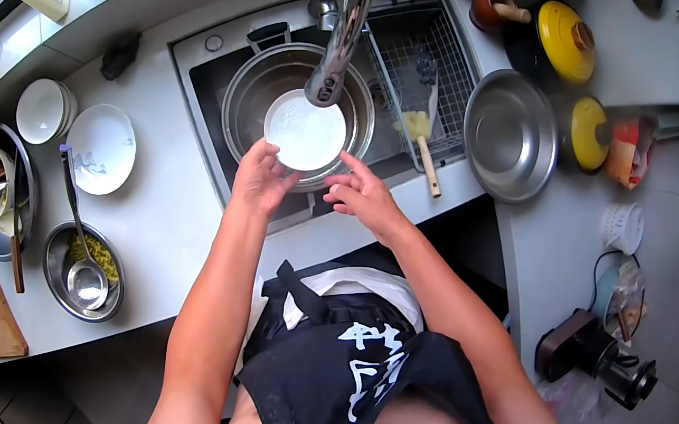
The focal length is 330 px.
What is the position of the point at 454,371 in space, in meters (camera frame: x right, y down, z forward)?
(0.115, 0.158, 0.281)

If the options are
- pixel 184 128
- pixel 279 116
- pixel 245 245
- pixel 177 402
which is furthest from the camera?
pixel 184 128

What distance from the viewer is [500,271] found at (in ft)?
2.97

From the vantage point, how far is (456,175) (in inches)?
26.95

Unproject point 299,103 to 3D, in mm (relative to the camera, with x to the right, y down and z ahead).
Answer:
(-63, -174, 499)

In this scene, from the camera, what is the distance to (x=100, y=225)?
0.56 meters

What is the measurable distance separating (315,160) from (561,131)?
607mm

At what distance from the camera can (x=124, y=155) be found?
0.52 metres

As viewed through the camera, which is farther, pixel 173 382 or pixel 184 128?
pixel 184 128

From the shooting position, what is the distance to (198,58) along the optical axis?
1.830 feet

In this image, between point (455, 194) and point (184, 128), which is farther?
point (455, 194)

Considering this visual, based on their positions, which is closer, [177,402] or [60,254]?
[177,402]

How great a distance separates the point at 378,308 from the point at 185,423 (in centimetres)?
28.7

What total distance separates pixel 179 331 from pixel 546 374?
3.515 ft

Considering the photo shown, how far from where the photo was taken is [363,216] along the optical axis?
0.45m

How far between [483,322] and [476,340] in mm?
24

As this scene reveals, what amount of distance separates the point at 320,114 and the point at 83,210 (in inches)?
21.08

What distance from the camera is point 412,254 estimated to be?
43.2cm

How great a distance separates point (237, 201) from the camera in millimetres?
441

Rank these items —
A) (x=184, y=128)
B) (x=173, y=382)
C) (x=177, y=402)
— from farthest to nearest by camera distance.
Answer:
1. (x=184, y=128)
2. (x=173, y=382)
3. (x=177, y=402)

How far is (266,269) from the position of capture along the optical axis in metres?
0.58

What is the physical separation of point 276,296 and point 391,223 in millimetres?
210

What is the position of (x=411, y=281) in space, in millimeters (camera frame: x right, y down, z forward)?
(101, 97, 440)
